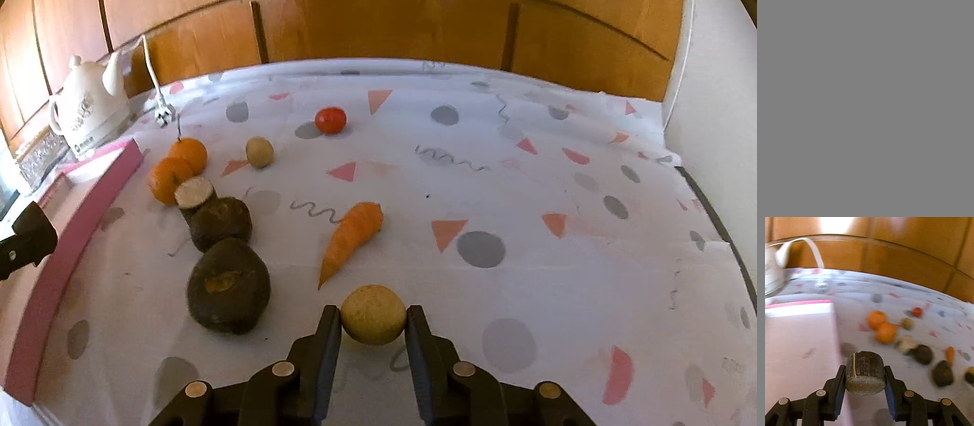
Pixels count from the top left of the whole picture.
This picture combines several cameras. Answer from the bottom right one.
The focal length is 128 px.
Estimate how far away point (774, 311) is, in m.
0.23
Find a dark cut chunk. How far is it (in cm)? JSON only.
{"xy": [865, 373], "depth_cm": 9.5}
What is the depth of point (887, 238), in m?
0.34
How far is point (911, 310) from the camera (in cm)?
34.8
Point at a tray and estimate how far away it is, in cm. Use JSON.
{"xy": [782, 348], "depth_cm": 18.3}
